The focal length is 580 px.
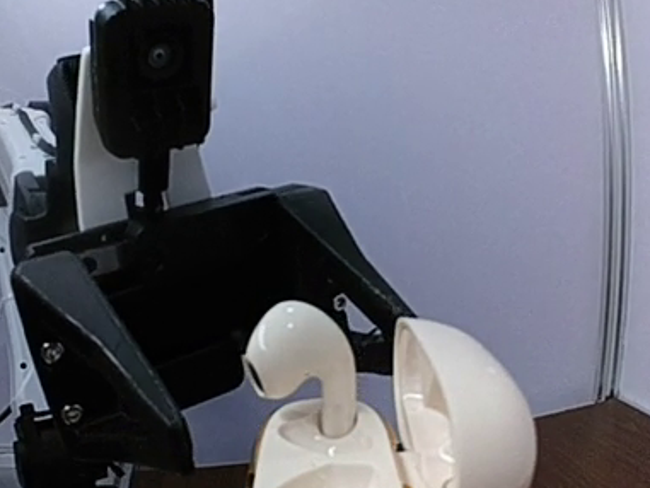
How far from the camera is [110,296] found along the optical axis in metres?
0.179

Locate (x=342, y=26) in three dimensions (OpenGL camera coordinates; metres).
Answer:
(0.022, 0.276, -0.701)

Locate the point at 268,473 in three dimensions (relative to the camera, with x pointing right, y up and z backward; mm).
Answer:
(-8, -32, -77)

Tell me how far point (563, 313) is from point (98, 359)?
2.666ft

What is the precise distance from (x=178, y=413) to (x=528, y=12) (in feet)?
2.654

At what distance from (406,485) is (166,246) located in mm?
128

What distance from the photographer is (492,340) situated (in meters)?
0.799

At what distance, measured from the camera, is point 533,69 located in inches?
30.30

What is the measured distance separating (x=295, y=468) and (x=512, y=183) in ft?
2.493

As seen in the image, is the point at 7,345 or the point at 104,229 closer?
the point at 104,229

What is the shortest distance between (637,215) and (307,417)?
85.6 centimetres

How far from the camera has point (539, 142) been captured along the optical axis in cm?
78.4

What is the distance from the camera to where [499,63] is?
75.6 centimetres

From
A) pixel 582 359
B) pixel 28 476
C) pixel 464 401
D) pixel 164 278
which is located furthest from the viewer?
pixel 582 359

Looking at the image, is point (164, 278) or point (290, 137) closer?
point (164, 278)

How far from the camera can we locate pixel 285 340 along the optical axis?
9.3cm

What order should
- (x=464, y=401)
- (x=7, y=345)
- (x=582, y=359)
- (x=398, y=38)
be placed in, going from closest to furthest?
(x=464, y=401) < (x=7, y=345) < (x=398, y=38) < (x=582, y=359)

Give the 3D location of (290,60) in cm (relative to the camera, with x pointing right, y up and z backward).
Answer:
(-4.2, 22.7, -69.2)

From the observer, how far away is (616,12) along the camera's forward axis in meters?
0.773

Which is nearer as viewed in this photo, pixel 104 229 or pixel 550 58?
pixel 104 229

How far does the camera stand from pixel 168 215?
18.6 cm

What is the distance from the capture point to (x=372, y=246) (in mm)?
741

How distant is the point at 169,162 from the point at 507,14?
2.338 feet
